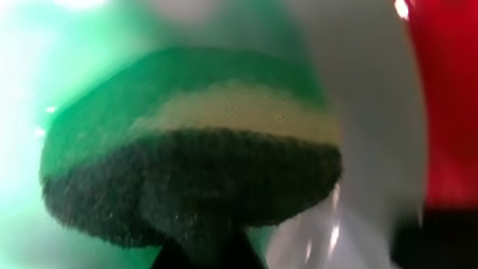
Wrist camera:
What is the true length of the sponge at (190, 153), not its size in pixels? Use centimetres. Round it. About 7 cm
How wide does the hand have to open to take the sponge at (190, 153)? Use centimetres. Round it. About 4 cm
